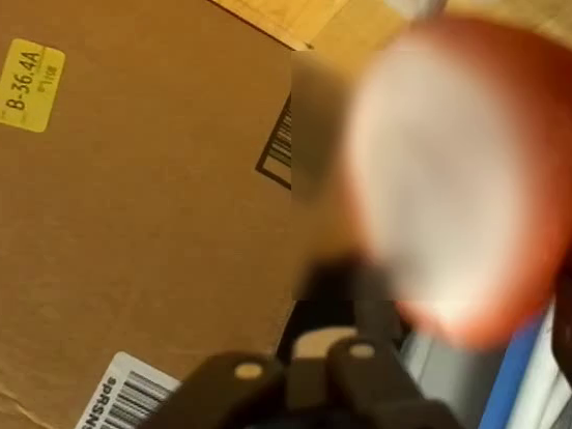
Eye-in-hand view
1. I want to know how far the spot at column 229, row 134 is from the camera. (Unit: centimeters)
40.8 centimeters.
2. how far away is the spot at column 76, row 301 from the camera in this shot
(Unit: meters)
0.344 meters.
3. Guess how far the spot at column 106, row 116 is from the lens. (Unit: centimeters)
38.5 centimeters.
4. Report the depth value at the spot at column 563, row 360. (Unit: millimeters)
160 millimeters.
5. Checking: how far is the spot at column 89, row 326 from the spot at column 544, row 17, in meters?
0.261 meters.
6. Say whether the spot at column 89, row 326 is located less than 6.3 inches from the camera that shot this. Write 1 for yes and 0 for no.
0
